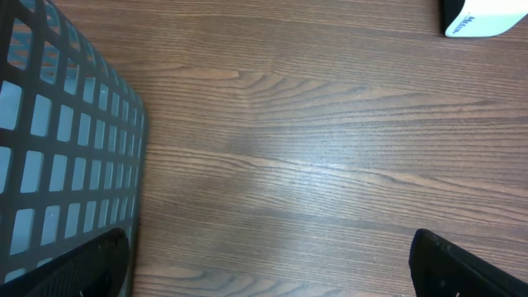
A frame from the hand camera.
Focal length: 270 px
[INFO] the white barcode scanner ahead of fingertips along the gripper's axis (centimetres): 32.4
[INFO] jaw alignment to the white barcode scanner (centimetres): 28.0 right and 7.4 up
